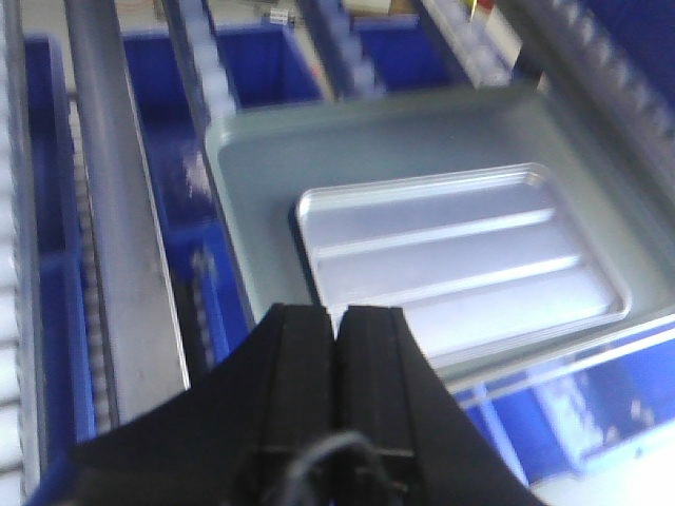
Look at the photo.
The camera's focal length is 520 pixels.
1. Distance, the silver tray located at (454,258) to the surface at (617,95)?
261mm
2. Is the camera closer to the silver tray located at (454,258) than to the surface at (285,86)? Return a boolean.
true
3. quick q: the surface at (617,95) farther from cam than the surface at (301,328)? Return a boolean.
true
4. How far apart are the surface at (476,477) and the surface at (577,108) in real space, point to point?
522mm
5. Tell me which of the surface at (211,113) and the surface at (476,477) is more distant from the lens.
the surface at (211,113)
6. For this image, determine the depth of the surface at (577,108).
509mm
7. How far into the scene is the surface at (487,230), counting from the camera?
402mm
